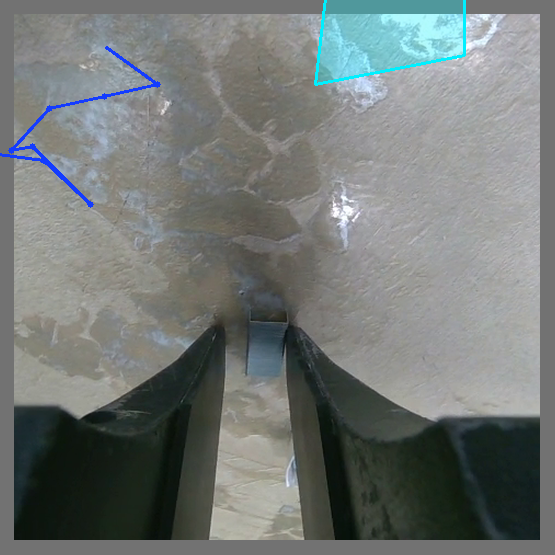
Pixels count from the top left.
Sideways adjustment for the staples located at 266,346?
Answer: 0.4 cm right
